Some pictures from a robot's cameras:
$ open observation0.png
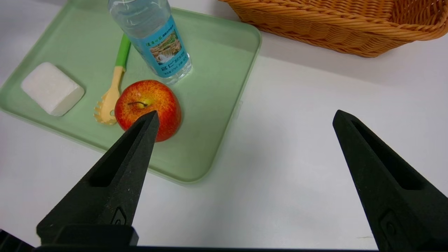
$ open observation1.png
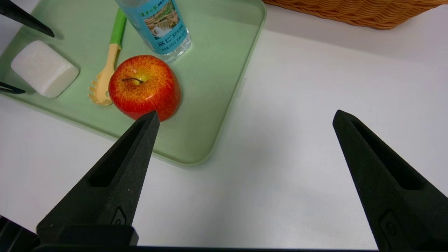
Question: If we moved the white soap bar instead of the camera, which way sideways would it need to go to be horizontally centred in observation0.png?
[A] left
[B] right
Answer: B

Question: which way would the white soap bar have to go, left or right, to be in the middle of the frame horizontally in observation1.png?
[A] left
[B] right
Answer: B

